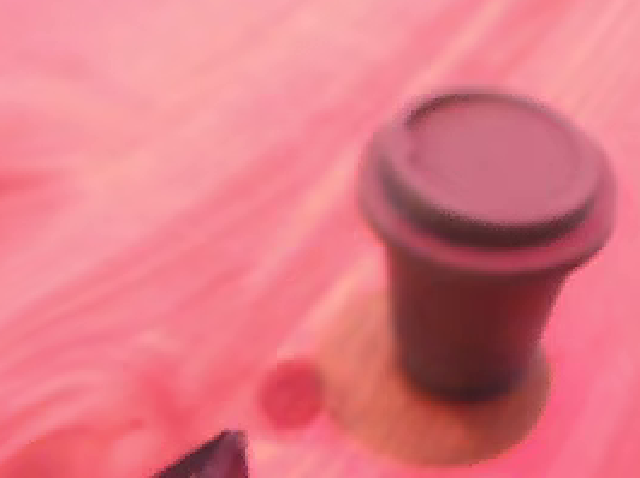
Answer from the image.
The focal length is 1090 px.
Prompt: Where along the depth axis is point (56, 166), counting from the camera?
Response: 19.9 cm from the camera.

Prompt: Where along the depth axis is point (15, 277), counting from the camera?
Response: 17.9 cm from the camera.

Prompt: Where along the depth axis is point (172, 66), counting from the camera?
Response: 22.2 cm from the camera.

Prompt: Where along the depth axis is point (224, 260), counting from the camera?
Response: 18.2 cm from the camera.

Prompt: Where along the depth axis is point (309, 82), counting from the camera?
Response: 21.9 cm from the camera.

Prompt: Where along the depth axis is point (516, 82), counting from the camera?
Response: 22.0 cm from the camera.

